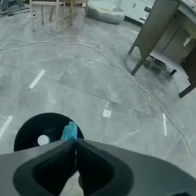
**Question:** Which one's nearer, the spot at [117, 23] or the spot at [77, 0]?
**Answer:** spot at [77, 0]

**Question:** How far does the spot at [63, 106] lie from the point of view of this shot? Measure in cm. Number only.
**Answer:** 57.5

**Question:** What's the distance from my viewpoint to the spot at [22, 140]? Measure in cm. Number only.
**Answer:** 26.0

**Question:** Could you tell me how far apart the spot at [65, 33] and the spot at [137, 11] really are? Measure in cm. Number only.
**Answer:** 243.2

